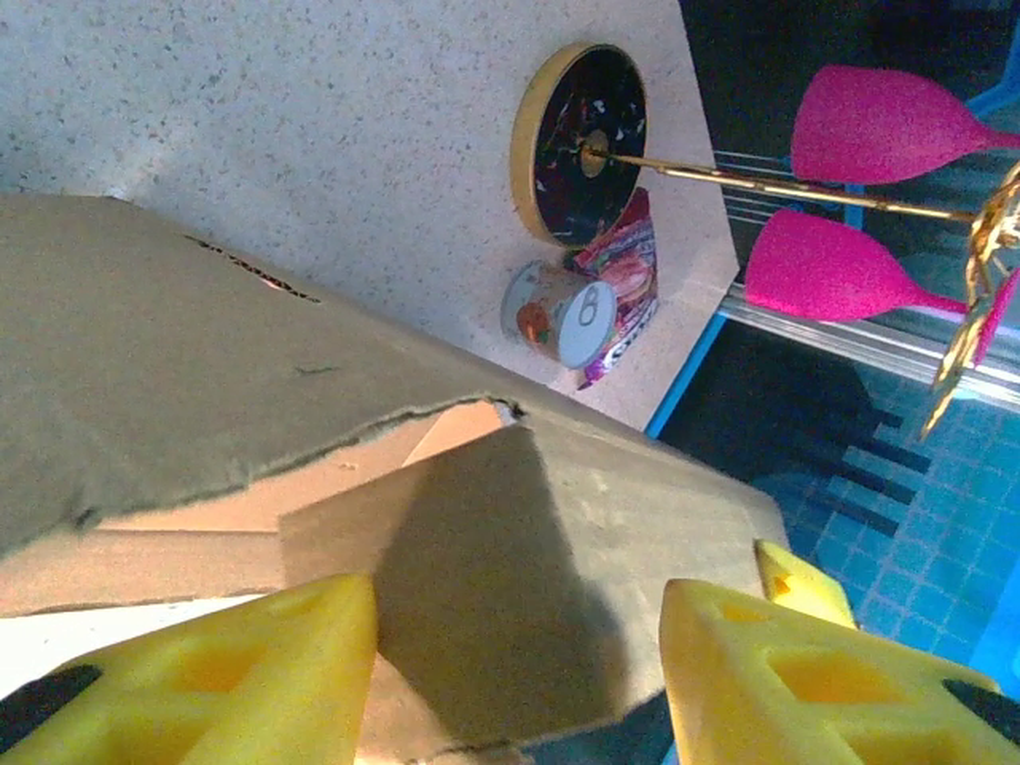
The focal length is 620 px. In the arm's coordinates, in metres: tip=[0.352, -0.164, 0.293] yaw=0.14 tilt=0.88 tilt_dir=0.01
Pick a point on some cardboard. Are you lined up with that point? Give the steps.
Cardboard: at (526, 513)
Spot straight below the gripper: (518, 609)
Gap right in the picture: about 0.006 m
Gap up in the picture: about 0.013 m
Picture right, in the arm's axes = (cos(yaw), sin(yaw)) = (cos(0.14), sin(0.14)) = (0.990, 0.140)
Picture up, in the arm's axes = (-sin(yaw), cos(yaw)) = (-0.140, 0.990)
Move = gap right * picture right + gap up * picture up = 0.006 * (0.990, 0.140) + 0.013 * (-0.140, 0.990) = (0.004, 0.014) m
New position = tip + move = (0.352, -0.164) + (0.004, 0.014) = (0.356, -0.150) m
Distance to move = sqrt(0.004^2 + 0.014^2) = 0.015 m
Lined up (within 0.02 m)? 0.015 < 0.02, so yes
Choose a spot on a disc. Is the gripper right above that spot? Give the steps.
Disc: at (585, 94)
Spot straight below the gripper: (518, 609)
Gap right in the picture: about 0.370 m
Gap up in the picture: about 0.010 m
Picture right, in the arm's axes = (cos(yaw), sin(yaw)) = (cos(0.14), sin(0.14)) = (0.990, 0.140)
Picture up, in the arm's axes = (-sin(yaw), cos(yaw)) = (-0.140, 0.990)
Move = gap right * picture right + gap up * picture up = 0.370 * (0.990, 0.140) + 0.010 * (-0.140, 0.990) = (0.365, 0.062) m
New position = tip + move = (0.352, -0.164) + (0.365, 0.062) = (0.717, -0.102) m
Distance to move = sqrt(0.365^2 + 0.062^2) = 0.370 m
Lined up (within 0.02 m)? 0.370 >= 0.02, so no
